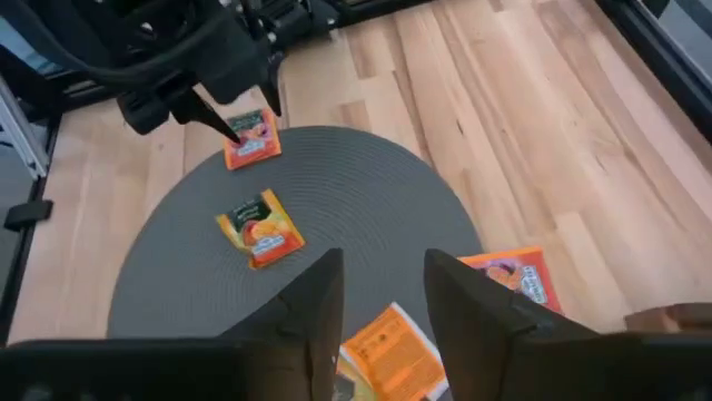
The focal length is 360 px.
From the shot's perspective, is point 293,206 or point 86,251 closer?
point 293,206

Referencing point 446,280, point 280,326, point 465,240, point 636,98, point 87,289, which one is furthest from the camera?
point 87,289

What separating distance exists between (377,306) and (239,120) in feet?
0.911

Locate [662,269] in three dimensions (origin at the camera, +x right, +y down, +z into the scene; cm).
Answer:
(25.3, 5.4, 29.1)

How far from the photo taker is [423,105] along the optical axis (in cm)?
40.5

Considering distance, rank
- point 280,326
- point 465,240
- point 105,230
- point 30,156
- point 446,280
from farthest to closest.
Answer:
point 30,156, point 105,230, point 465,240, point 446,280, point 280,326

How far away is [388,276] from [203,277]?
18.7 cm

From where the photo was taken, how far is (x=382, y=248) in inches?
13.39

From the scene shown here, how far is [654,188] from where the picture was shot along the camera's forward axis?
0.319 metres

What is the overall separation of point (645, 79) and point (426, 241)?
0.936 ft

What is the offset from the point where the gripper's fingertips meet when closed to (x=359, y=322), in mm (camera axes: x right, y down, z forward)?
(-4, 86, 206)

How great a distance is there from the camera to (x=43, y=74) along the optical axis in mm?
499

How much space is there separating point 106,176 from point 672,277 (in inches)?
23.56

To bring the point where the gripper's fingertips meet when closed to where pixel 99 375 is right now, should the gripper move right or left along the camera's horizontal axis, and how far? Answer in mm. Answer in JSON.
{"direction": "left", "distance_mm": 35}

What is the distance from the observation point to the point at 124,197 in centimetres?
43.0

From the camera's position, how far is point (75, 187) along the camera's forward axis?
1.487ft

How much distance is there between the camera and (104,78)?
0.731 feet

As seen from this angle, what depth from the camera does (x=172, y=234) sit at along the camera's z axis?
39.2 cm

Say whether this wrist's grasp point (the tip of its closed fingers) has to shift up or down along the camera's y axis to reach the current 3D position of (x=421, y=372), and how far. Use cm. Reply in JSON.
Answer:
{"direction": "down", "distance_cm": 11.7}

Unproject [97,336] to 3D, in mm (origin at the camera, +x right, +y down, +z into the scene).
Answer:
(-256, 135, 359)

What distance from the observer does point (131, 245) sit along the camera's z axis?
1.307 feet

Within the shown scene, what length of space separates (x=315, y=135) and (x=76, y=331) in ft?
1.057

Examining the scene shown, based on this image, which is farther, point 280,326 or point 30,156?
point 30,156

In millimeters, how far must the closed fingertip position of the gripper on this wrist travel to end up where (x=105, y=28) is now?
218

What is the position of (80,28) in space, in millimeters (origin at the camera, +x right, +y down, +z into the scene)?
(-151, -97, 199)

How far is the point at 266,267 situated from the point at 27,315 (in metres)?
0.275

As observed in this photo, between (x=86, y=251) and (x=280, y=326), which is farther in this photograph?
(x=86, y=251)
